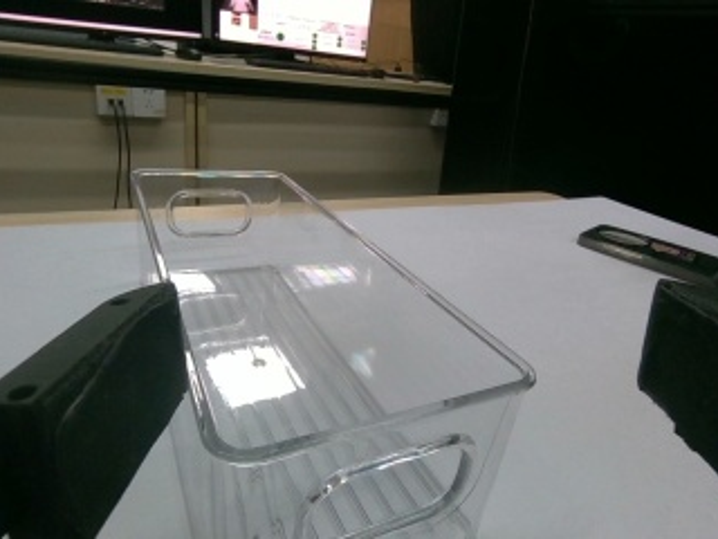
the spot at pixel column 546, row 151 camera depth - 1.62 m
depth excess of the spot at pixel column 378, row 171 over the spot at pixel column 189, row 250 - 1.55 m
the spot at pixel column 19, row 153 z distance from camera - 1.26 m
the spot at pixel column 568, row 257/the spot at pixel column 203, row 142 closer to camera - the spot at pixel column 568, row 257
